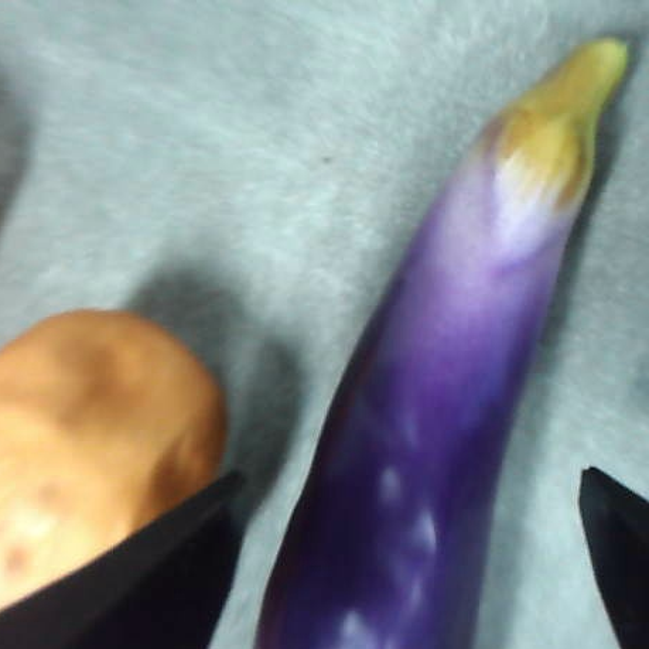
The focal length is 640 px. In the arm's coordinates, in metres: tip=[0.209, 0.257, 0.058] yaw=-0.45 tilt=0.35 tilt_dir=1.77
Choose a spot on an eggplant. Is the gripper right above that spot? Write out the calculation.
Eggplant: pixel (429, 410)
Going straight down, the gripper lands at: (416, 490)
Offset right in the picture ≈ 0.006 m
Offset up in the picture ≈ 0.018 m
Picture right, in the arm's axes = (cos(yaw), sin(yaw)) = (cos(-0.45), sin(-0.45)) = (0.900, -0.435)
Picture up, in the arm's axes = (-sin(yaw), cos(yaw)) = (0.435, 0.900)
Move = offset right × picture right + offset up × picture up = 0.006 × (0.900, -0.435) + 0.018 × (0.435, 0.900) = (0.013, 0.014) m
Target = tip + move = (0.209, 0.257) + (0.013, 0.014) = (0.222, 0.271) m
Distance to move = √(0.013² + 0.014²) = 0.019 m
Lined up (within 0.02 m)? 0.019 < 0.02, so yes
